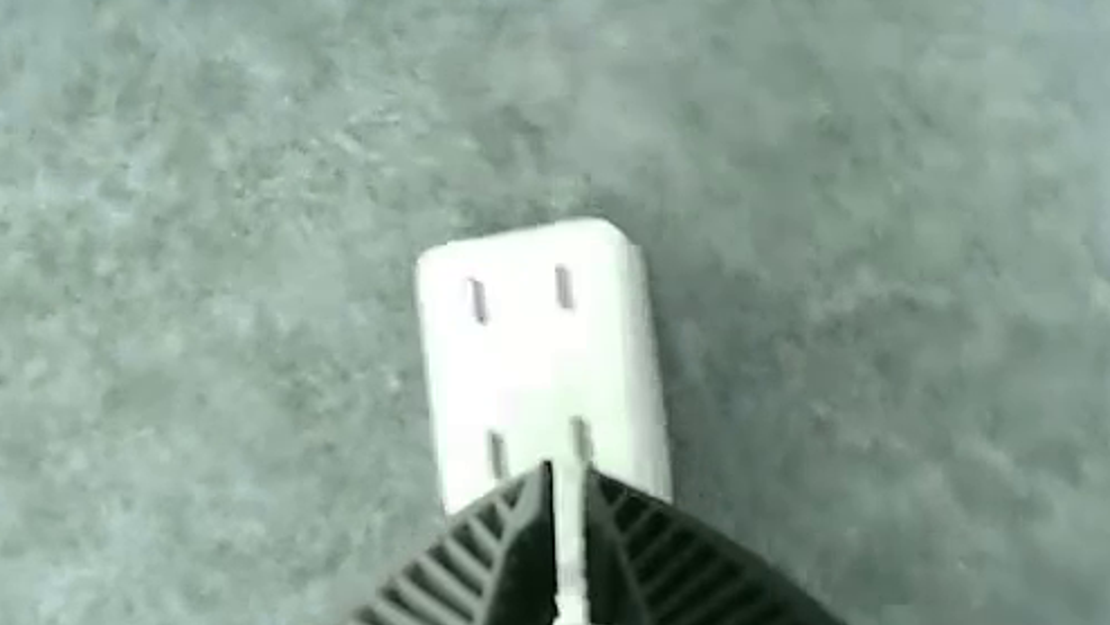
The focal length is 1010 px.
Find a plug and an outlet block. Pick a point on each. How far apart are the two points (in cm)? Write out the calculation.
Plug: at (571, 576), depth: about 13.0 cm
Outlet block: at (533, 351), depth: about 13.3 cm
Difference across the image: about 2.9 cm
Depth difference = 13.3 - 13.0 = 0.3 cm
Straight-line distance = sqrt(difference across the image^2 + depth difference^2) = sqrt(2.9^2 + 0.3^2) = 2.9 cm
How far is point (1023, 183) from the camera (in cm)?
16.6
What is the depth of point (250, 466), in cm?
15.7
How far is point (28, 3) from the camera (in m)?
0.17
